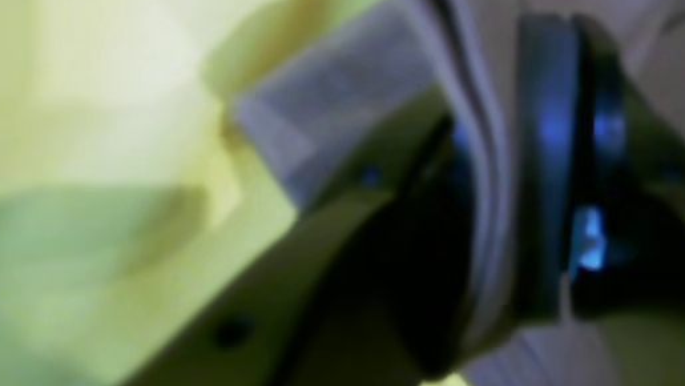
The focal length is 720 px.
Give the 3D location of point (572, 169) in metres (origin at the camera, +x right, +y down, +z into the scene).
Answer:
(0.031, -0.003, 0.095)

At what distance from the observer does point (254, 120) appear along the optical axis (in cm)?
16.7

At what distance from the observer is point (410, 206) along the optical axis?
0.296ft

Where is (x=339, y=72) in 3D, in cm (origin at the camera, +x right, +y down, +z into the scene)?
(0.0, -2.7, 16.4)

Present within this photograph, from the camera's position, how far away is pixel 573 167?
0.095 metres

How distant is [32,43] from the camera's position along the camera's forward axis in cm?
16.2

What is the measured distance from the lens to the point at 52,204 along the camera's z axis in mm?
165

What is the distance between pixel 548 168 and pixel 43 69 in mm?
111

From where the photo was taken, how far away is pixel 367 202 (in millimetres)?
88

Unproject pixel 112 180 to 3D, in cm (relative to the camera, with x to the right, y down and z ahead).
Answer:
(-4.6, -0.3, 16.6)

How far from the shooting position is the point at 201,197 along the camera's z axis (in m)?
0.169

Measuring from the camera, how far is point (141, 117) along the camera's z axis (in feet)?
0.544

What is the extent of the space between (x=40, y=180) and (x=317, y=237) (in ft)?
0.324

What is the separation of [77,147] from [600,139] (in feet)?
0.371

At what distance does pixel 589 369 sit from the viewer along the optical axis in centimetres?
18.2

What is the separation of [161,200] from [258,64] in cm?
3.5

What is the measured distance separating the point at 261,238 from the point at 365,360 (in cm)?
9.0

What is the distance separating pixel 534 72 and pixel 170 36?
0.094m
